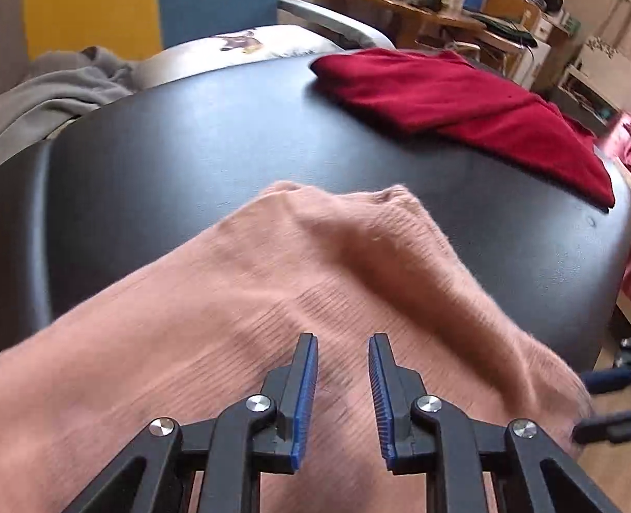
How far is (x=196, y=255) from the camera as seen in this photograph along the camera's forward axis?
19.2 centimetres

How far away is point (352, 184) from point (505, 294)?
0.173 meters

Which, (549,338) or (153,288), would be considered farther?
(549,338)

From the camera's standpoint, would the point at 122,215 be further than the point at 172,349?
Yes

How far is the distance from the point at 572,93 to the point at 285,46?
273.6 cm

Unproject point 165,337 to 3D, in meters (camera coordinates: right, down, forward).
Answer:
(-0.080, 0.043, 0.153)

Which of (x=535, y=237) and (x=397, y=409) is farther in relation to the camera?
(x=535, y=237)

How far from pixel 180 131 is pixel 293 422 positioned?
33.7cm

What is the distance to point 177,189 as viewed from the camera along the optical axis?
269 mm

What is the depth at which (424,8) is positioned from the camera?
0.889 m

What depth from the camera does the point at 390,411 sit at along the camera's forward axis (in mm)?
80

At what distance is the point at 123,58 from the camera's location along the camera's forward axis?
627 millimetres

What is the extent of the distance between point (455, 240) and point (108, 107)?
18.36 inches

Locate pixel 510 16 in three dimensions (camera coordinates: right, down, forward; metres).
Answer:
(1.232, -1.594, 1.340)

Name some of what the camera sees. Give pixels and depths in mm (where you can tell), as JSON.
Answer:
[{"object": "grey garment", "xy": [40, 99]}, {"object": "folded dark red garment", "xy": [453, 104], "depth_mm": 370}, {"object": "black table", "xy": [205, 145], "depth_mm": 307}, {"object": "pink knitted sweater", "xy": [257, 321]}]

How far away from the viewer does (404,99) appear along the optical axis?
36.5 centimetres

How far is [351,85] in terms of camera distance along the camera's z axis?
377 mm

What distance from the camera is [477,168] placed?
1.124 ft
